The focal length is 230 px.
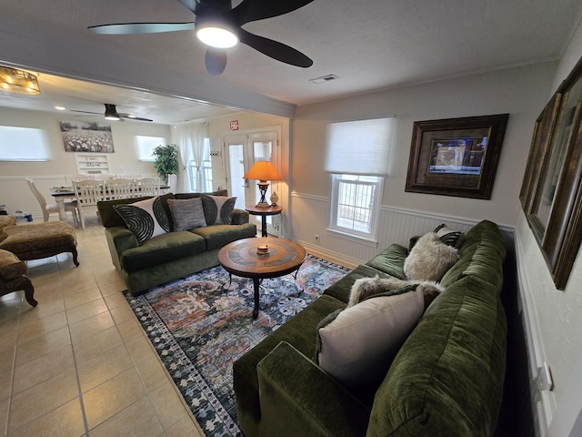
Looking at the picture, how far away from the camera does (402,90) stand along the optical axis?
255cm

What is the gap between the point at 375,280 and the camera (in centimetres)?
121

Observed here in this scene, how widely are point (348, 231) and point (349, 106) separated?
166cm

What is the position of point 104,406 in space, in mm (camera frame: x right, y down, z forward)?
(-1115, 1120, 1392)

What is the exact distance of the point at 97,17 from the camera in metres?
1.49

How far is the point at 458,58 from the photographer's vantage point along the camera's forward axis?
6.10 ft

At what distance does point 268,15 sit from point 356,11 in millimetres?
578

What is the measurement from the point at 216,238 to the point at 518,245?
293 centimetres

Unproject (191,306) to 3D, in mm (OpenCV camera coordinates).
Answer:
(-984, 867, 2305)

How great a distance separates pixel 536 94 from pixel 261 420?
297cm

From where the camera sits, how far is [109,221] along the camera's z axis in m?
2.74

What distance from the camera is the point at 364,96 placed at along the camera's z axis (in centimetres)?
285

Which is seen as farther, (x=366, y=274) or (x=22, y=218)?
(x=22, y=218)

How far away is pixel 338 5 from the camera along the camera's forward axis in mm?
1287

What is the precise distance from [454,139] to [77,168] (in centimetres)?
762

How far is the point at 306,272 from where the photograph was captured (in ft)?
9.99

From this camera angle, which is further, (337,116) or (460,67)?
(337,116)

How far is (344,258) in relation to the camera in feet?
11.1

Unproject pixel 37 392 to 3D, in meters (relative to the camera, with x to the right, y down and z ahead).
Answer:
(-1.58, 1.08, 1.45)

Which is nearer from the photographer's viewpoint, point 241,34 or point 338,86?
point 241,34

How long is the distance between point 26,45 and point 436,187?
359 centimetres

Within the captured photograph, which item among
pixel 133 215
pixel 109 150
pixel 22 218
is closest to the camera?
pixel 133 215

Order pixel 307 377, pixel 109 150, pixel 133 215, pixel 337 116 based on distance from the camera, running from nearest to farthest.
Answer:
1. pixel 307 377
2. pixel 133 215
3. pixel 337 116
4. pixel 109 150
